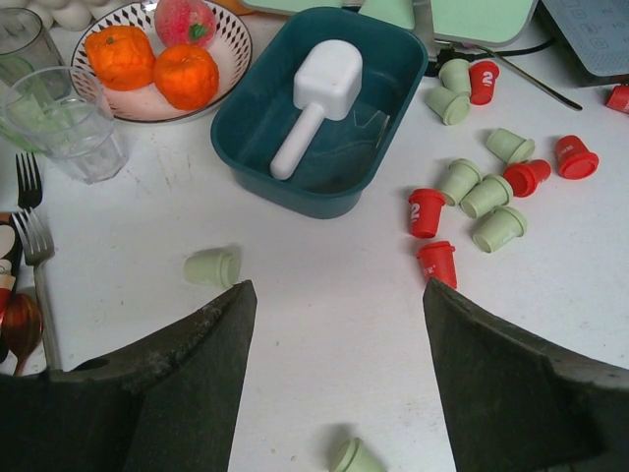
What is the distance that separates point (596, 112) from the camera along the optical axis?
0.459 metres

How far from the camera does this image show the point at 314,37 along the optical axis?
45.1 cm

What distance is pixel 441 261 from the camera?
0.344 metres

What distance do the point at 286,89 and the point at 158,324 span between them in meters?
0.297

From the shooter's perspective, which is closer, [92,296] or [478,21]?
[92,296]

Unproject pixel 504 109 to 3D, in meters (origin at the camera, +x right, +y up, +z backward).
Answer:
(0.227, 0.154, -0.458)

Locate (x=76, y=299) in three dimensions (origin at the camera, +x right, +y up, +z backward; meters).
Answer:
(-0.223, -0.057, -0.355)

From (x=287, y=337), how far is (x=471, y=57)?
41.0 centimetres

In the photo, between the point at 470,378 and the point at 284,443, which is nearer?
the point at 470,378

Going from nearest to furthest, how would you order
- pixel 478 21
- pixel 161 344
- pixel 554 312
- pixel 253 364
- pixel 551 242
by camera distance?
1. pixel 161 344
2. pixel 253 364
3. pixel 554 312
4. pixel 551 242
5. pixel 478 21

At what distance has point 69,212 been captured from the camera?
1.288ft

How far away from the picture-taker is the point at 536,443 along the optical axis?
0.071 metres

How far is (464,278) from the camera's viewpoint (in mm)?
367

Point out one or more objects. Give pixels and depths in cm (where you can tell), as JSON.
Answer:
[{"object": "red coffee capsules", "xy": [426, 211], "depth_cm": 36.7}, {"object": "white plastic scoop", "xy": [314, 103], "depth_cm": 43.1}, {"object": "clear glass", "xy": [59, 123]}]

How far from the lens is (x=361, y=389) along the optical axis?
0.324 meters

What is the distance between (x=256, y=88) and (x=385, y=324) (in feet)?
0.899

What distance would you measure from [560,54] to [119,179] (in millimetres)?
567

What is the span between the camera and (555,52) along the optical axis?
0.500 m
